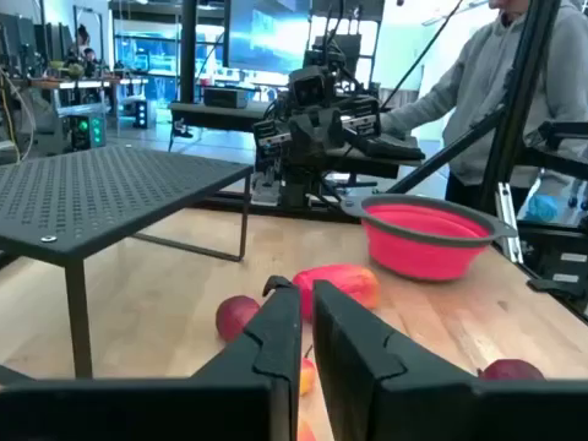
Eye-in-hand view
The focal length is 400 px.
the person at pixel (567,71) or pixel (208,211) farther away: The person at pixel (567,71)
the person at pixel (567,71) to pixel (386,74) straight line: 409.6 cm
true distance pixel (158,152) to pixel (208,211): 21.7 cm
